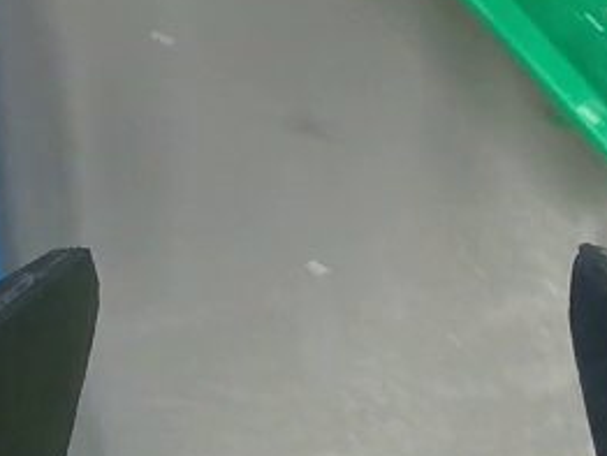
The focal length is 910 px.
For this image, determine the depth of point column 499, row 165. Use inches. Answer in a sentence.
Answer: Along the camera's viewing axis, point column 499, row 165 is 13.9 in out.
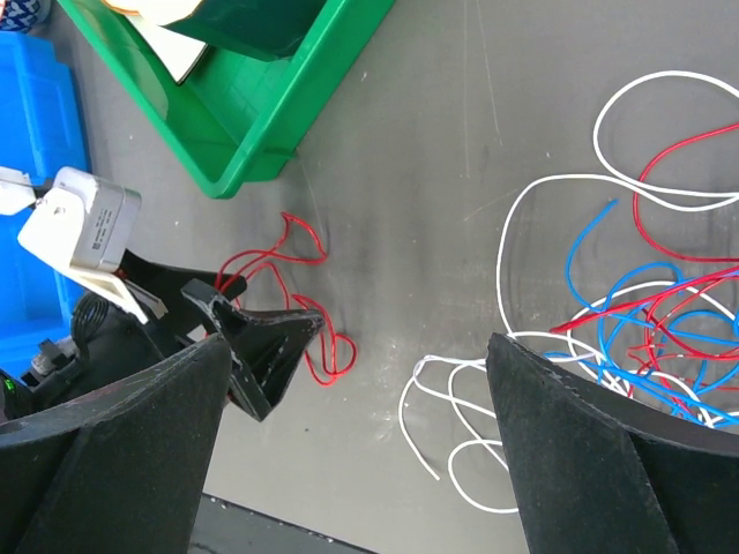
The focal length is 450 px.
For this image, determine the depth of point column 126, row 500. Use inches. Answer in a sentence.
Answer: Along the camera's viewing axis, point column 126, row 500 is 3.3 in out.
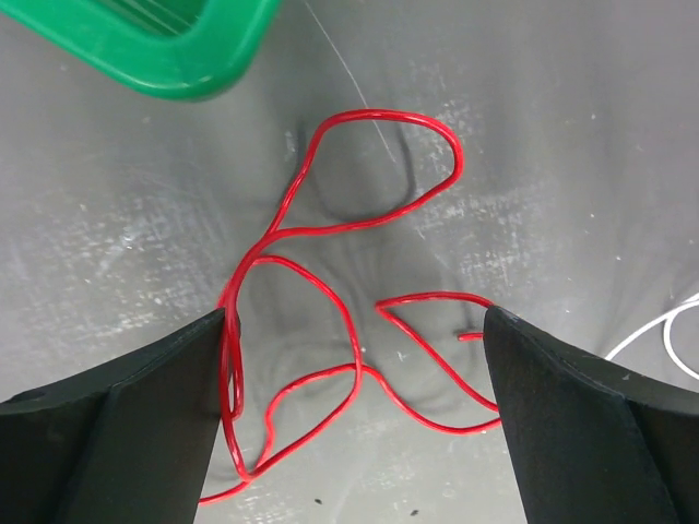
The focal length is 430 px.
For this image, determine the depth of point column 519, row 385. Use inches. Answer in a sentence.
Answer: Along the camera's viewing axis, point column 519, row 385 is 4.5 in out.
